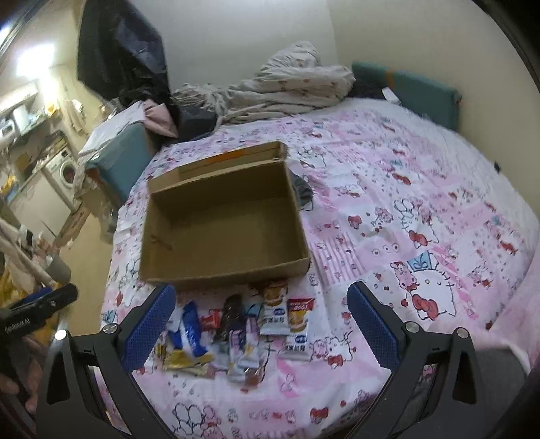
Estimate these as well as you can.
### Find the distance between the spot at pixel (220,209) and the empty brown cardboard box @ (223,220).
2.9 centimetres or so.

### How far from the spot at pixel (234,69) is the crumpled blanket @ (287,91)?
That's roughly 74.2 centimetres.

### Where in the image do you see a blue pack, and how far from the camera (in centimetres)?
(191,331), 28.4 centimetres

